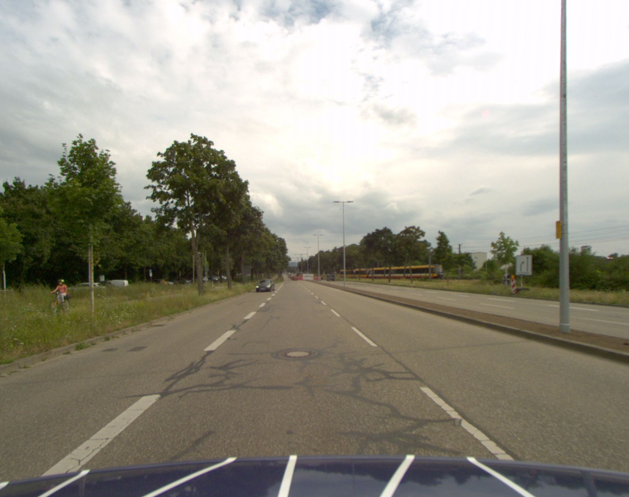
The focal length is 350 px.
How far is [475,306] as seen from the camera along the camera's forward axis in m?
20.0

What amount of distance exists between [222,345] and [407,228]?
49.2 meters

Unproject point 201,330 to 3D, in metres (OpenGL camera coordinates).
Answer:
(-3.81, -2.75, -11.14)

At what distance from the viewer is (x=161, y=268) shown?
72467mm

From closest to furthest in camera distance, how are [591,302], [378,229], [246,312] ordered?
[246,312] → [591,302] → [378,229]

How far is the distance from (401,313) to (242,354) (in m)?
10.0

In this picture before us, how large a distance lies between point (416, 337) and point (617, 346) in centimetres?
446

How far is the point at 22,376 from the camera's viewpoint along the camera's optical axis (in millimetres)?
5963

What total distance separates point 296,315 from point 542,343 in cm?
944

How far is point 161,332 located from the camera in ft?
36.3

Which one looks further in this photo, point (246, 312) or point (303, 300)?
point (303, 300)

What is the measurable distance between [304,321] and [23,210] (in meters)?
31.0

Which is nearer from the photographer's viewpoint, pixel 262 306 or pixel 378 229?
pixel 262 306

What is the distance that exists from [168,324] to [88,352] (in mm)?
5176

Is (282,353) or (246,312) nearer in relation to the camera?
(282,353)

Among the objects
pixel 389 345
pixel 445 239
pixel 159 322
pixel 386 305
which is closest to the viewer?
pixel 389 345

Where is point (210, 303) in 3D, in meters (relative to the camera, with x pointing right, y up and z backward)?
(-6.65, -3.51, -21.27)

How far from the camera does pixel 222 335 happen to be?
1018cm

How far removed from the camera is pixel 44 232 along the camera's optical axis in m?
30.0

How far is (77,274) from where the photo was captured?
2052 inches

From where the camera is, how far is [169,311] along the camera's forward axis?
1466 cm

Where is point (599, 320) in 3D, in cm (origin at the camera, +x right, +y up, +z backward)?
(1113, -290, -1414)

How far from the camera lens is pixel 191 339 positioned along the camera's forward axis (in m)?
9.61
